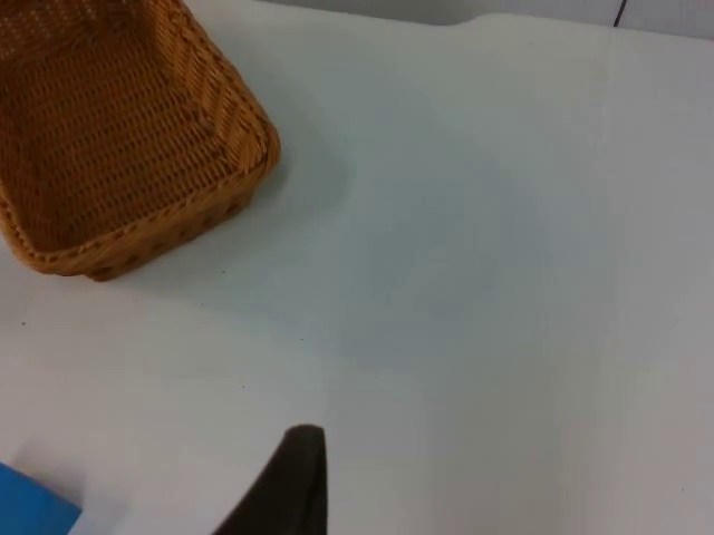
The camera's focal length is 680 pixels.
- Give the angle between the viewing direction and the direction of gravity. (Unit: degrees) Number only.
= 30
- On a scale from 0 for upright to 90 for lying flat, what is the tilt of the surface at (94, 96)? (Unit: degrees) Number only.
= 90
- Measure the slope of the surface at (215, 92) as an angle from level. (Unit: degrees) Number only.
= 72
